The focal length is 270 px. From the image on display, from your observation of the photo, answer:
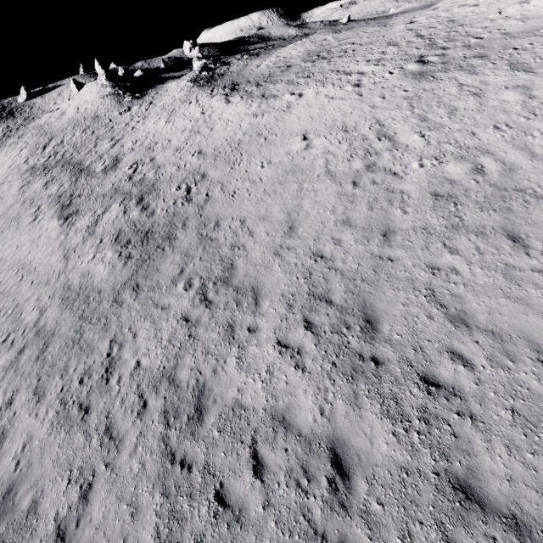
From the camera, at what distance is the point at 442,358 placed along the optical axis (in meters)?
7.33

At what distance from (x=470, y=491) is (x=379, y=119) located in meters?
18.2

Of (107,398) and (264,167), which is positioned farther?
(264,167)

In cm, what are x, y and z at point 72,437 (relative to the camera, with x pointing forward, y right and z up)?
(829, -607, -506)

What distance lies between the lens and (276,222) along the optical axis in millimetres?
13148

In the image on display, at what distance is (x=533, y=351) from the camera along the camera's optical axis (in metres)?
6.89

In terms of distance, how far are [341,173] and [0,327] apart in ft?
60.9

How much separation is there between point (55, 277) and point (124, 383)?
9290 millimetres

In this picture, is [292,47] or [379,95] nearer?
[379,95]

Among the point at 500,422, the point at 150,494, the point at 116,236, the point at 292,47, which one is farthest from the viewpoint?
the point at 292,47

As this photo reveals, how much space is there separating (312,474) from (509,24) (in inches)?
1162

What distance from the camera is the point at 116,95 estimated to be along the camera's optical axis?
38.5m

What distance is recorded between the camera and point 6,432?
29.5ft

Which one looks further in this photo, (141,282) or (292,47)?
(292,47)

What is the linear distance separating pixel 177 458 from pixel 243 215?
10.5m

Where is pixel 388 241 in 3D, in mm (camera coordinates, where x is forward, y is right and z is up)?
(10758, 4622, 1193)

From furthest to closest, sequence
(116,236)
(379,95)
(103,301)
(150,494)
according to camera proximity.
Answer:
(379,95), (116,236), (103,301), (150,494)

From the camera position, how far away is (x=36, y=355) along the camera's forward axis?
36.4 ft

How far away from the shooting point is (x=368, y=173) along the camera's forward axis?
1391cm

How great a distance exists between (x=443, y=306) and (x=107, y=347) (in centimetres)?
1200

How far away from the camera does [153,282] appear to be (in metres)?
12.4

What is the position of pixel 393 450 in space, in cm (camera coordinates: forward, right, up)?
(623, 279, -410)

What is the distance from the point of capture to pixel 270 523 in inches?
229
